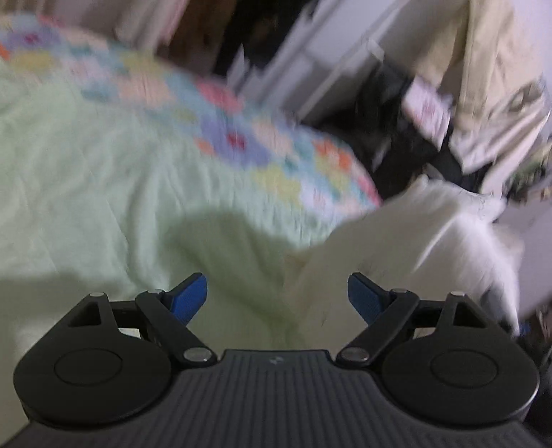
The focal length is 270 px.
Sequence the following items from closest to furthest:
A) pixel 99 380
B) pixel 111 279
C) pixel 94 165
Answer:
pixel 99 380 → pixel 111 279 → pixel 94 165

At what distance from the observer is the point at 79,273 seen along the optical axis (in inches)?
8.01

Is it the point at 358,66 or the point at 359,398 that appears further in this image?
the point at 358,66

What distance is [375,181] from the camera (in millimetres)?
1195

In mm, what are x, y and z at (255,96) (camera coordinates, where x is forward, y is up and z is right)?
(1207, 624, -101)

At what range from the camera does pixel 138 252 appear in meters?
0.27

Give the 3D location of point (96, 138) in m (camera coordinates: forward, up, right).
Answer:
(0.309, 0.124, -0.259)

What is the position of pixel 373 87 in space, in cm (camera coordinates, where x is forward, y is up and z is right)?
(94.0, 55.6, 39.7)

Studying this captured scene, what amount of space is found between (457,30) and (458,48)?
8.5 centimetres

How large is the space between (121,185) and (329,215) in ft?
1.55

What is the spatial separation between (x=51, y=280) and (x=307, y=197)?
0.55m

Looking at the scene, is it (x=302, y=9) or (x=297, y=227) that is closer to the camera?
(x=297, y=227)

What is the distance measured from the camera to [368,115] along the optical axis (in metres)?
0.99

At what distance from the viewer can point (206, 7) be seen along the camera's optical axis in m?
0.65

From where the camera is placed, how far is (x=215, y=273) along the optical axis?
0.31 m

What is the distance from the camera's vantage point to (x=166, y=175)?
362mm

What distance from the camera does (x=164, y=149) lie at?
396 millimetres

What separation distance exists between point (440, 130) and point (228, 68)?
957mm

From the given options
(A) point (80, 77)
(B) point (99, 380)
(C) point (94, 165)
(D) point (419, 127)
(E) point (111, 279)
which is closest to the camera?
(B) point (99, 380)

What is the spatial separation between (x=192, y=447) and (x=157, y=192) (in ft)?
1.12

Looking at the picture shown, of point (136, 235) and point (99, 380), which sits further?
point (136, 235)

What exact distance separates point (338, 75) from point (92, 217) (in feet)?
4.03

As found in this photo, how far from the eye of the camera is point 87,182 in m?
0.27
